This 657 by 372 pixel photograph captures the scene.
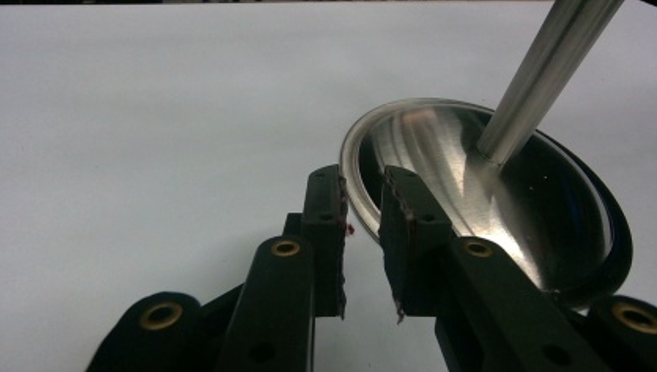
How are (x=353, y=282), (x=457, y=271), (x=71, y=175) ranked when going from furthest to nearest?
(x=71, y=175), (x=353, y=282), (x=457, y=271)

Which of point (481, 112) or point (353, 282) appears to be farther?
point (481, 112)

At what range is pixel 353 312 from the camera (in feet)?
0.409

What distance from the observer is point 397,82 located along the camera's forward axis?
24.5cm

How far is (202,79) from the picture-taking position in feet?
0.720

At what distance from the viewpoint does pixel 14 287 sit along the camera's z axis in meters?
0.117

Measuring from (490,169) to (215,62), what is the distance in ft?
0.620

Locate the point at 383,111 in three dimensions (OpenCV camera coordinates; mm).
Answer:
(34, -47, 213)

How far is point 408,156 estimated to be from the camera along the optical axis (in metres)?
0.191

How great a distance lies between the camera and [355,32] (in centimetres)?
29.7

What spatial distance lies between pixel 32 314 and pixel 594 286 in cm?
21.0

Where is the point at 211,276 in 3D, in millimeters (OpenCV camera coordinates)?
(-44, 34, 128)

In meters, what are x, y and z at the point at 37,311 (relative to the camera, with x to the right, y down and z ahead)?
(-0.096, 0.041, 0.113)

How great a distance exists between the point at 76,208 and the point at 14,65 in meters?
0.135

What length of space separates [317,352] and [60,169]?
140 millimetres

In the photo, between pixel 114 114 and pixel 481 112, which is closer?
pixel 114 114

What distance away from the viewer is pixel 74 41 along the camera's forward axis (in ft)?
0.766

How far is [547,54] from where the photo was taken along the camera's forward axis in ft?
0.425

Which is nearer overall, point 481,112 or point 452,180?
point 452,180

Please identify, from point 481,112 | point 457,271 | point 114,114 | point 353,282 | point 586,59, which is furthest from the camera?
point 586,59

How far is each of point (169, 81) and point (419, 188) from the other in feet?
0.615

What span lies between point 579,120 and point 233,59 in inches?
9.73

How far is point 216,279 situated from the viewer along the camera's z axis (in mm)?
127
